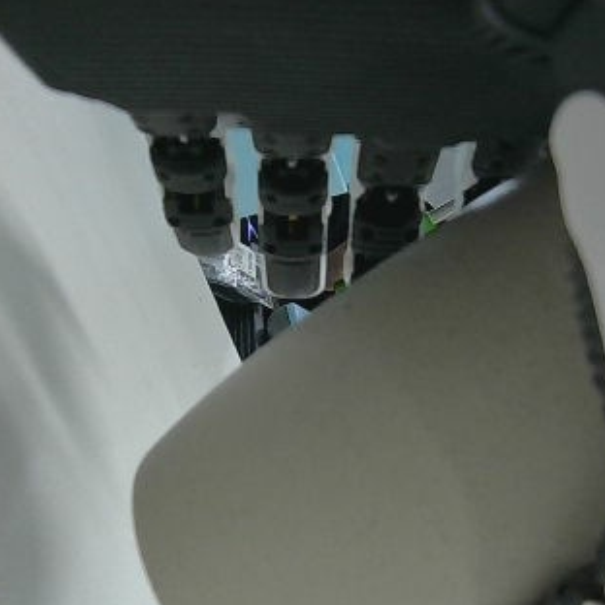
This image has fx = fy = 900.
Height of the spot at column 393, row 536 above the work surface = 0.092 m
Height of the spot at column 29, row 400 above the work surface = 0.000 m
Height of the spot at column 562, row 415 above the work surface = 0.118 m
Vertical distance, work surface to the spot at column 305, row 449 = 0.084 m
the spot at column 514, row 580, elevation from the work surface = 0.106 m
